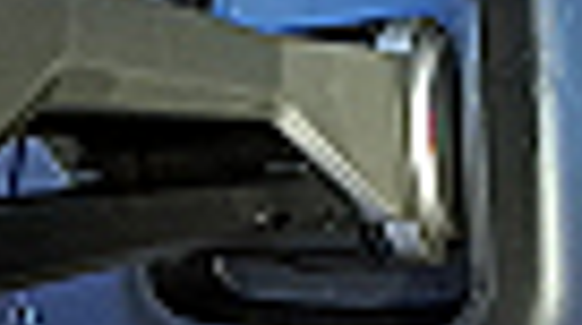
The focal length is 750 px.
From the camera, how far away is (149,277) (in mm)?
464

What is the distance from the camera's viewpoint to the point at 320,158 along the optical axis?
29.8 cm

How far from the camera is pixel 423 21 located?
369mm

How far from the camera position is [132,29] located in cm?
19.7

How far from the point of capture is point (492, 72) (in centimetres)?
41.0

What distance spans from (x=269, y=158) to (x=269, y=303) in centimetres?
19.9

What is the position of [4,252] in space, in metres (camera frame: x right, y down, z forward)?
(-0.066, 0.021, 0.171)

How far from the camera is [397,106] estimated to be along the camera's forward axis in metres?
0.340

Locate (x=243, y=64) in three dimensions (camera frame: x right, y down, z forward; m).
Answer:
(-0.016, -0.033, 0.250)

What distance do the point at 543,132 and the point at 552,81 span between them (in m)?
0.028

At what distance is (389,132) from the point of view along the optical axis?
0.334 m

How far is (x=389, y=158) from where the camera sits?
1.093 feet

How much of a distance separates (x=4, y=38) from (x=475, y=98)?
0.271 meters

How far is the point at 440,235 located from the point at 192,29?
194 mm

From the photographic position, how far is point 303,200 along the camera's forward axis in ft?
0.983

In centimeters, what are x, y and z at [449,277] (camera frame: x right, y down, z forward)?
(9.1, 6.6, 43.5)
